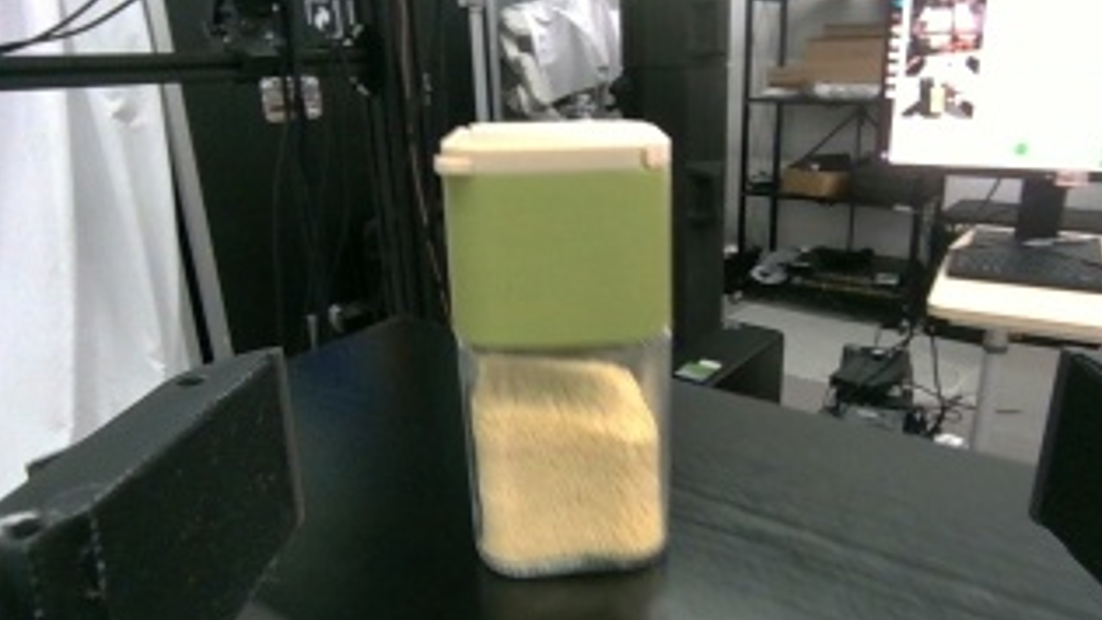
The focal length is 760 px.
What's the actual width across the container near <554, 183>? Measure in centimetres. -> It measures about 6 cm.
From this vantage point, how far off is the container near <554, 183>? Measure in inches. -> I'd say 8 in.
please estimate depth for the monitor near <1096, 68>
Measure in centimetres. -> It's 126 cm away.
